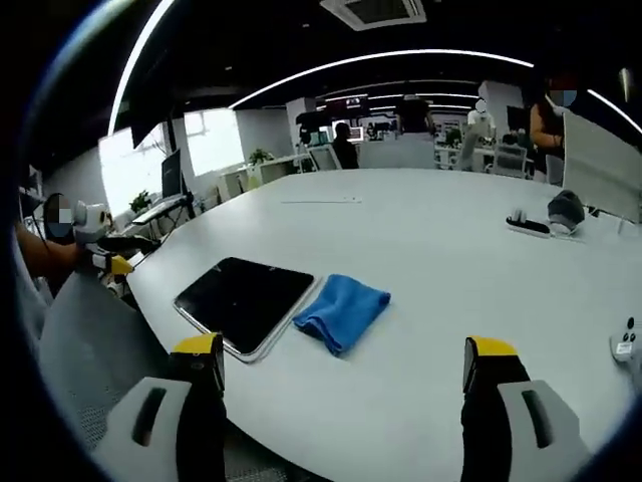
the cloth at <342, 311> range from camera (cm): 22.4
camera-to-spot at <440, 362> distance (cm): 16.1
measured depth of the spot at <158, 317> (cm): 25.3
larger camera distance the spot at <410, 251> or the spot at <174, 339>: spot at <410, 251>
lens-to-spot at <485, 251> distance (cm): 30.4
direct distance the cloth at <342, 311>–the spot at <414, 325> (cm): 8.3
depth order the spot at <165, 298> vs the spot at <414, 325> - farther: spot at <165, 298>
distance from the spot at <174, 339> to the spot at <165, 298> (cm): 13.5
